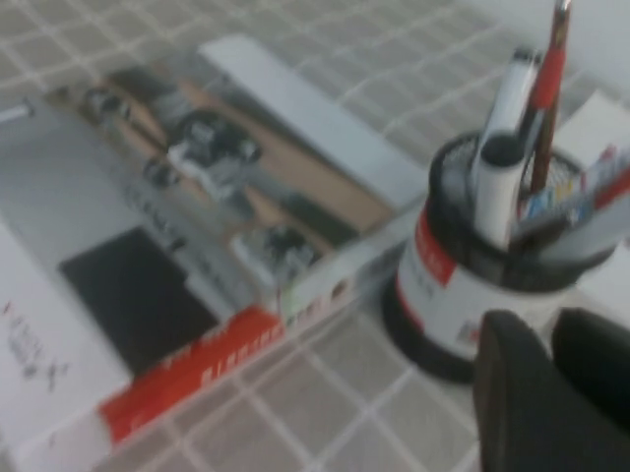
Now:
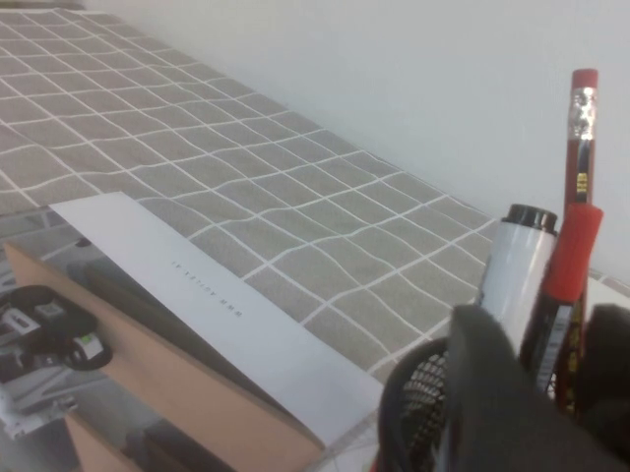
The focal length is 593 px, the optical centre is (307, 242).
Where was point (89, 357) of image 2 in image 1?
[249, 154]
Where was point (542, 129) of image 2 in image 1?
out of view
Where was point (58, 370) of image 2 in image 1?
[232, 159]
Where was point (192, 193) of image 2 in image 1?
[290, 34]
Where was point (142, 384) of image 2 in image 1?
[282, 169]
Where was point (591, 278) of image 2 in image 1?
[611, 98]
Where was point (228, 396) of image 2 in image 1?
[336, 177]
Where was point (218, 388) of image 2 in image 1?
[329, 172]
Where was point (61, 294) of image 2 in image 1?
[222, 113]
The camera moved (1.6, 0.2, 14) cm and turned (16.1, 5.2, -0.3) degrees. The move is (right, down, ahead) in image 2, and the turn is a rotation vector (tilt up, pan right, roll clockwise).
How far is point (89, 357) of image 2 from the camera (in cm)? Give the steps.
Match in image 1: (249, 154)
Lens distortion: small
Without the rotation = (249, 154) rotated by (-16.1, -5.2, 0.3) degrees = (194, 321)
Parallax in x = 194 - 89 = 105 px
Pixels from centre = 194 - 307 = -113 px
Depth = (focal length * move right - pixels from centre * move ahead) / parallax = (593 * 1.6 - (-113) * 14) / 105 = (948.8 - (-1582)) / 105 = 2530.8 / 105 = 24.1 cm
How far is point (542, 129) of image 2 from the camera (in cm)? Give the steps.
Match in image 1: out of view, so can't triangulate
Estimated depth ~ 46.4 cm
